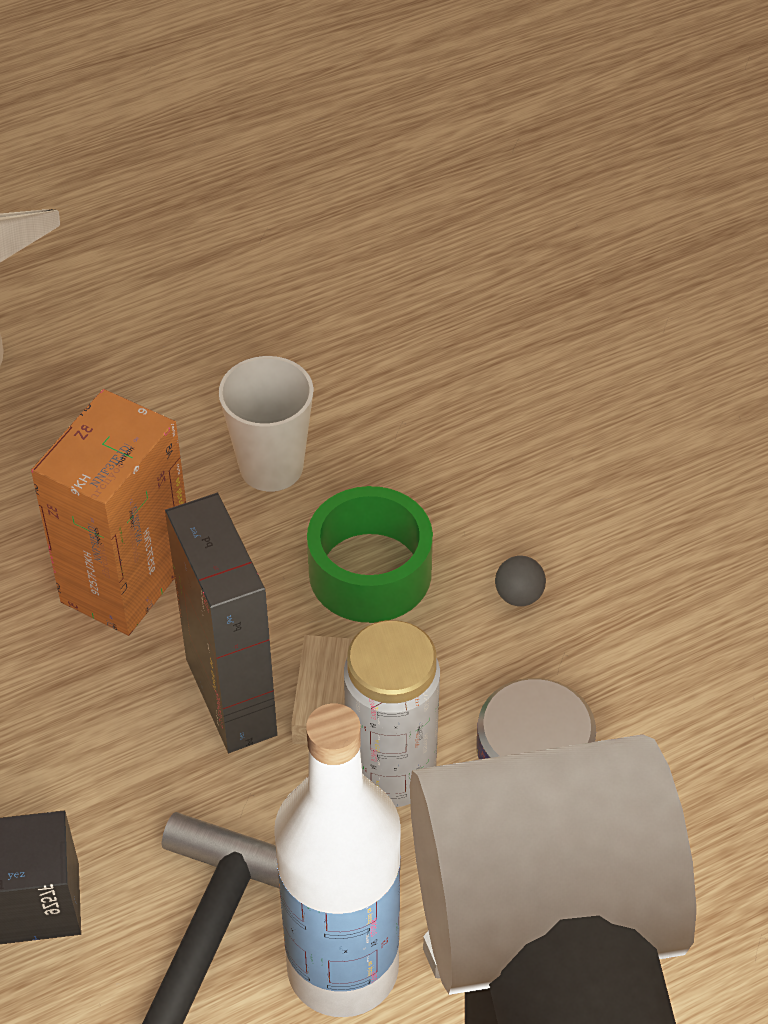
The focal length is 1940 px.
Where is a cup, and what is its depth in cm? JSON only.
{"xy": [268, 401], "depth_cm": 156.5}
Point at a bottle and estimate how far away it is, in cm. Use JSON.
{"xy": [339, 874], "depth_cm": 114.1}
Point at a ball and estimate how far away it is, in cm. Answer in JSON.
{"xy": [520, 581], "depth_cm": 147.0}
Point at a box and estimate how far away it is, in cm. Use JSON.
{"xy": [223, 621], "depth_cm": 129.0}
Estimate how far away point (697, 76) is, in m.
1.892
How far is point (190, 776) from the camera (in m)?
1.405
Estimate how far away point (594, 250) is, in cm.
174.2
